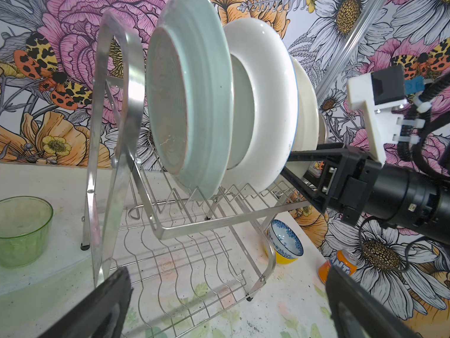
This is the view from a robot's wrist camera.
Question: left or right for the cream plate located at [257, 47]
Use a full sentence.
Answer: From the hand's current position, the cream plate located at [257, 47] is to the right.

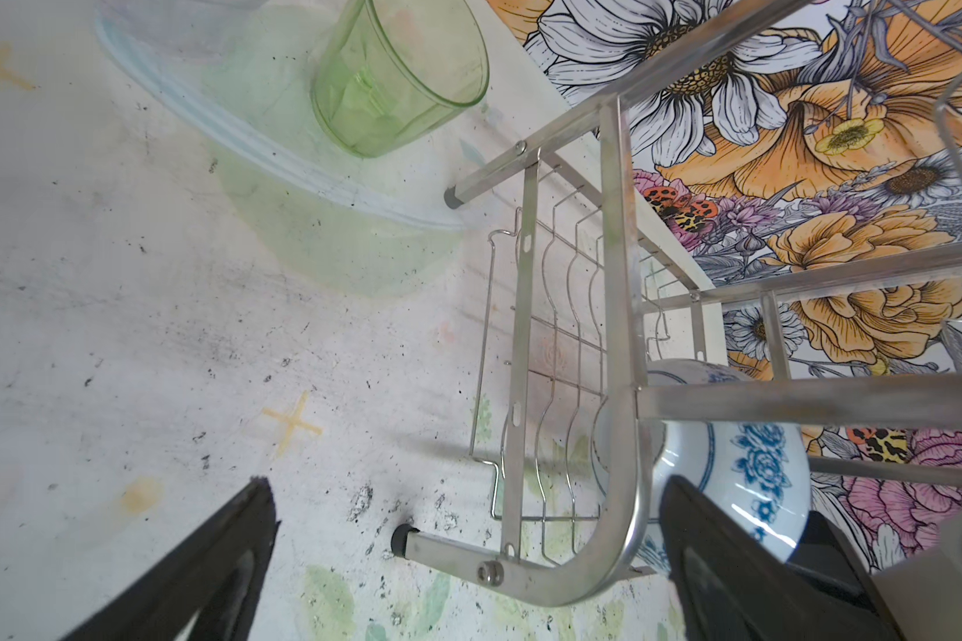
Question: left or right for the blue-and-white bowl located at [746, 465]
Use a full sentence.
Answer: From the hand's current position, the blue-and-white bowl located at [746, 465] is to the right.

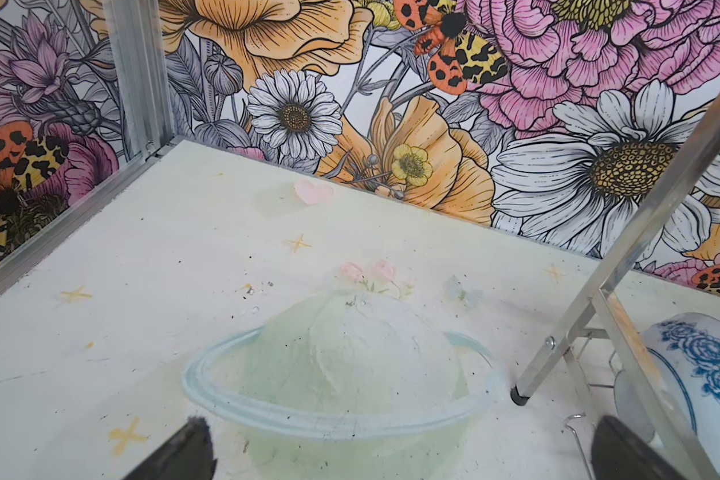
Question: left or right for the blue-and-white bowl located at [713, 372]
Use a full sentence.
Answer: From the hand's current position, the blue-and-white bowl located at [713, 372] is to the right.

